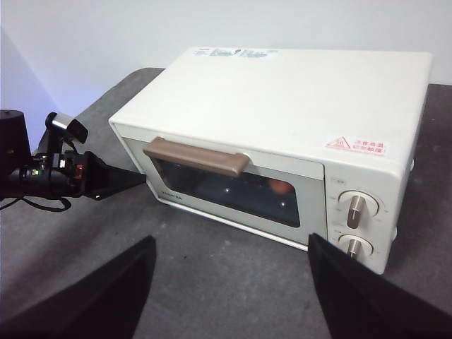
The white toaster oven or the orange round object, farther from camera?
the orange round object
